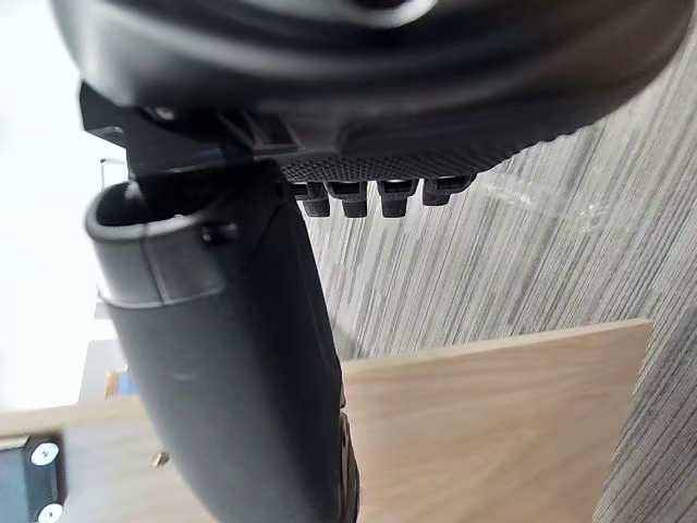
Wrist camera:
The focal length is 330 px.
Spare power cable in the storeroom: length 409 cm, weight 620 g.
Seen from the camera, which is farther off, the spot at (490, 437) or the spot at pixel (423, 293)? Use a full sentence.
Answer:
Checking the spot at (490, 437) against the spot at pixel (423, 293), the farther from the camera turns out to be the spot at pixel (423, 293).
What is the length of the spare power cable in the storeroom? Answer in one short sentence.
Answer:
The spare power cable is 409 cm long.
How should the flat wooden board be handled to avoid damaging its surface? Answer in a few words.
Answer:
Hold it by the edges.
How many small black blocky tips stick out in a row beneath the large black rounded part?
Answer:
There are four small black tips in the row.
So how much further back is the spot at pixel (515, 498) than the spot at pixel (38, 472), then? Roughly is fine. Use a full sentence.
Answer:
The spot at pixel (515, 498) sits deeper in the scene than the spot at pixel (38, 472), by 24 centimeters.
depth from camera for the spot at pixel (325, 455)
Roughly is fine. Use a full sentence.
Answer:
From where the picture was taken, the spot at pixel (325, 455) is about 7 centimeters away.
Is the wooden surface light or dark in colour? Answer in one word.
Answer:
Light
